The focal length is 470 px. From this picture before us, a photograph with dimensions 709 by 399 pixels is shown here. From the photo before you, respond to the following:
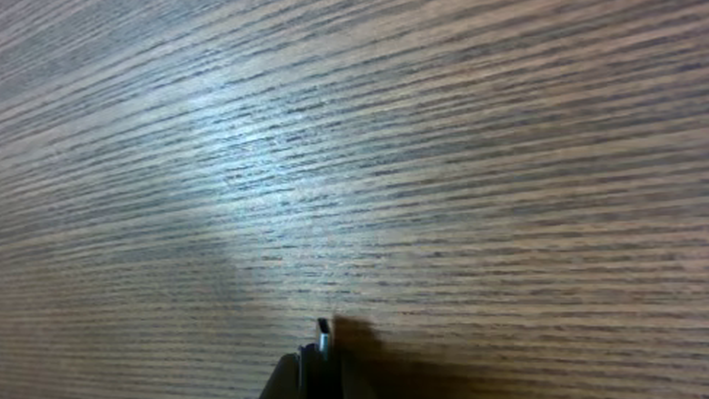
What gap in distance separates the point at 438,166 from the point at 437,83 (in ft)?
0.048

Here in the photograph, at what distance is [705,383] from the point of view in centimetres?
7.4

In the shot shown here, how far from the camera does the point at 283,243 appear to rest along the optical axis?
0.101 metres

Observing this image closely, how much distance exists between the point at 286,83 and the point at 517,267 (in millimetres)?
57

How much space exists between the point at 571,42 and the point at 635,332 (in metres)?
0.047

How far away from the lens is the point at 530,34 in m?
0.078

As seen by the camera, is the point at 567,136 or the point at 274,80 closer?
the point at 567,136

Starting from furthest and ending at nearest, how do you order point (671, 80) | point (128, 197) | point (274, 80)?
point (128, 197), point (274, 80), point (671, 80)

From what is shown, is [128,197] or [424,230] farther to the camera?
[128,197]

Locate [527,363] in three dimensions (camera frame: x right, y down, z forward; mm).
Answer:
(30, 28, 83)

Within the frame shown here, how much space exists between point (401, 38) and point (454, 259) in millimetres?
41

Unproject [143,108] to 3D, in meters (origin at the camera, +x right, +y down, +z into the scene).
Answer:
(-0.052, -0.022, 0.113)

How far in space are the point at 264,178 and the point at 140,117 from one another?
0.039 meters

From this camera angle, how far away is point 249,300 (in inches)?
4.16

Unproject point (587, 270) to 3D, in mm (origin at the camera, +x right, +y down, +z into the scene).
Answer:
(37, 11, 78)

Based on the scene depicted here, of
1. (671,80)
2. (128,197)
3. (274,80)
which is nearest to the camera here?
(671,80)

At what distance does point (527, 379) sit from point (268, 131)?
0.225 ft

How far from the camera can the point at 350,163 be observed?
9.3 cm

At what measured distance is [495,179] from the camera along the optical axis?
0.271 feet

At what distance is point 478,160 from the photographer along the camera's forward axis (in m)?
0.084

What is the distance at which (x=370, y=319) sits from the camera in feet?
0.309

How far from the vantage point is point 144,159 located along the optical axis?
11.5 centimetres

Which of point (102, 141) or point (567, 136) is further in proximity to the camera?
point (102, 141)
